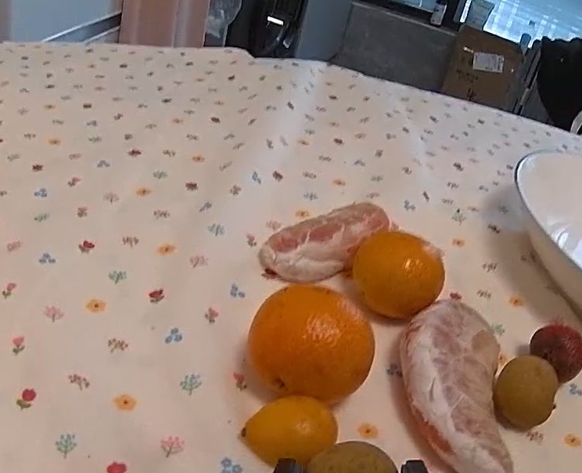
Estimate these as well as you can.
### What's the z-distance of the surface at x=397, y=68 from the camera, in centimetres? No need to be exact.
Maybe 271 centimeters.

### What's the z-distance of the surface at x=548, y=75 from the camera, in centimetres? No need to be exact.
Maybe 112 centimeters.

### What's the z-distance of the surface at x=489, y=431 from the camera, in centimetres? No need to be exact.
Maybe 19 centimeters.

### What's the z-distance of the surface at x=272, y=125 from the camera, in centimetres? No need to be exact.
Maybe 37 centimeters.

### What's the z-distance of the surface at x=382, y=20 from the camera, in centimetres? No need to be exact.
Maybe 264 centimeters.

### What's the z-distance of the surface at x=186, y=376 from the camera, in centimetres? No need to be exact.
Maybe 20 centimeters.

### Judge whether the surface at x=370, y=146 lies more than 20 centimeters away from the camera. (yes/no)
yes

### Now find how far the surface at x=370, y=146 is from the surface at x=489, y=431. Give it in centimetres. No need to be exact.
24 centimeters

